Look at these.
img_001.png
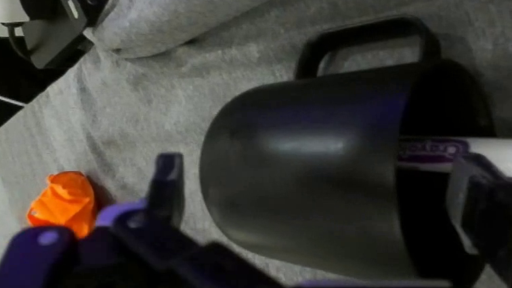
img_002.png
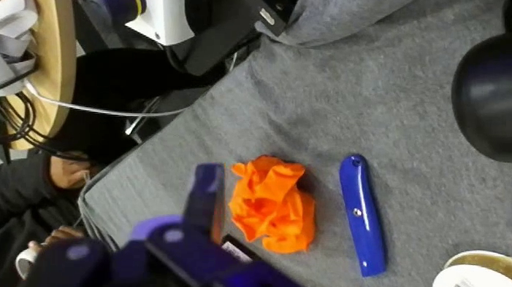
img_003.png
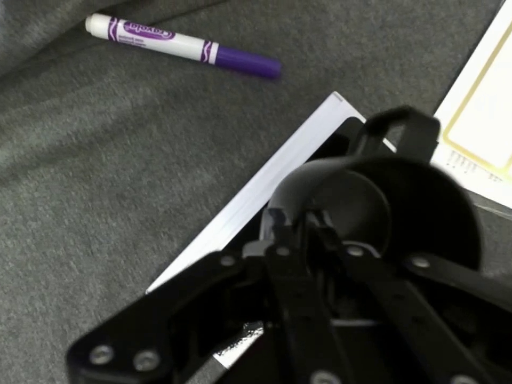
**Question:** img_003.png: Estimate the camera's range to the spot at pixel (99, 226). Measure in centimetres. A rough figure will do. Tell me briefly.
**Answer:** 29 cm from the camera.

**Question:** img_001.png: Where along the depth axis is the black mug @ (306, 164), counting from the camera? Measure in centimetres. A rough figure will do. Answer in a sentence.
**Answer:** It's 18 cm away.

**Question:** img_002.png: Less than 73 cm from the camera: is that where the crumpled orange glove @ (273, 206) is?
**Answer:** yes

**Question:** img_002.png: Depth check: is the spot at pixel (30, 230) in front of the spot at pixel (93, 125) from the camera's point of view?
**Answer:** no

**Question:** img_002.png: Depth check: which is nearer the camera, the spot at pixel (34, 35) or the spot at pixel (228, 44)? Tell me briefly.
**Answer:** Should be the spot at pixel (228, 44).

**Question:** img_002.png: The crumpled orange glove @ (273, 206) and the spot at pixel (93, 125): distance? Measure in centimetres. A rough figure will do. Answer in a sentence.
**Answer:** That's roughly 82 cm.

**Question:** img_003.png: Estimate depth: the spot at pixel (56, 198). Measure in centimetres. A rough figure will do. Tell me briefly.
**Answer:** Somewhere near 28 cm.

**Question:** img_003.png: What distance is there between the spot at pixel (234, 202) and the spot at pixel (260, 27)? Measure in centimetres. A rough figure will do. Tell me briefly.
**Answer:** Roughly 13 cm.

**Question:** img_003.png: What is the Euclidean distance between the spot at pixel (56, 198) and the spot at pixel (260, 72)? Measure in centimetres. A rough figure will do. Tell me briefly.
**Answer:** Close to 18 cm.

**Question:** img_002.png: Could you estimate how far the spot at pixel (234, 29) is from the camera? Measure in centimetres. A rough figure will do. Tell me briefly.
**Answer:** 54 cm or so.

